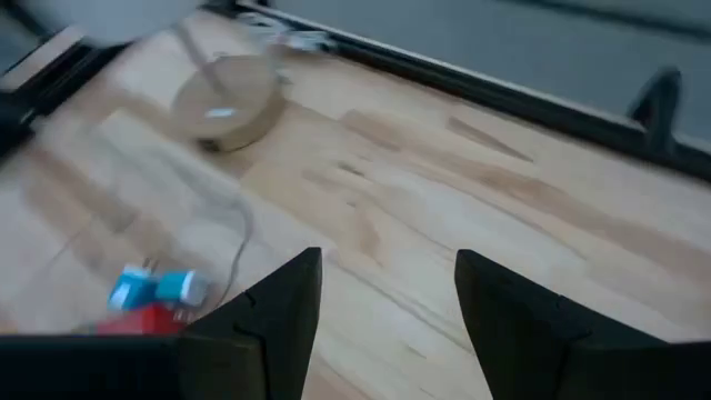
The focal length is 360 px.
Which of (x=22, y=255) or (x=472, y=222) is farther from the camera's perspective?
(x=22, y=255)

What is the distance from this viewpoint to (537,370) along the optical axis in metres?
0.066

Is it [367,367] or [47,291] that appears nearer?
[367,367]

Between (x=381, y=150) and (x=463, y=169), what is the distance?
0.313 feet

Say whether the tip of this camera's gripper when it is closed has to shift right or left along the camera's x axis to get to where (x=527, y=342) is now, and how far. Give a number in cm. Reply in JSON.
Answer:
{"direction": "right", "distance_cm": 2.3}

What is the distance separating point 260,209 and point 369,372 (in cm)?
20.9

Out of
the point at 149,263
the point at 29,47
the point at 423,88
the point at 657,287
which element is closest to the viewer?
the point at 657,287

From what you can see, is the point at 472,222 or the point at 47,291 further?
the point at 47,291

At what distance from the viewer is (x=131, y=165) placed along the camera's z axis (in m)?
0.481

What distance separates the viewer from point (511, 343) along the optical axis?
75 mm

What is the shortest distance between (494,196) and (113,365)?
375 mm

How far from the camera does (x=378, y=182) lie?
401 mm

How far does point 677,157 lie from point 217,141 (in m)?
0.487

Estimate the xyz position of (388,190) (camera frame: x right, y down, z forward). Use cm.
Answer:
(3.5, -1.3, 39.4)

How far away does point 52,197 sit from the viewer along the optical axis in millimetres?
478

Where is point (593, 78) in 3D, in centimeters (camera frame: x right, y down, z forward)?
(29.2, -15.2, 43.9)

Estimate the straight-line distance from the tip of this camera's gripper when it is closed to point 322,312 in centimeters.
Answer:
25.1

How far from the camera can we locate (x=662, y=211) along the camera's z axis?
0.335 metres

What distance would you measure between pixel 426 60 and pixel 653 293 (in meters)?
0.347

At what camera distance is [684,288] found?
30.2cm

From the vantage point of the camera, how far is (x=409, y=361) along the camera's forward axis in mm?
309

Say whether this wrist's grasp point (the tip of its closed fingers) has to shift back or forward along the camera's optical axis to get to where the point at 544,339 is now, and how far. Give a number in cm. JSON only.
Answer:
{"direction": "back", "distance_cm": 4.5}

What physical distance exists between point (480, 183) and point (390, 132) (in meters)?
0.122

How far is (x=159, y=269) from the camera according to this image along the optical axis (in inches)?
15.49

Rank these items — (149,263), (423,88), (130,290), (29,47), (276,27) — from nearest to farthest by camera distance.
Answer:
(130,290) → (149,263) → (423,88) → (276,27) → (29,47)

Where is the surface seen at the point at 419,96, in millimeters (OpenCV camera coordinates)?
(80, -133, 452)

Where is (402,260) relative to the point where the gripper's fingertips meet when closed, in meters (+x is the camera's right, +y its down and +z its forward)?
(0.035, 0.038, 0.244)
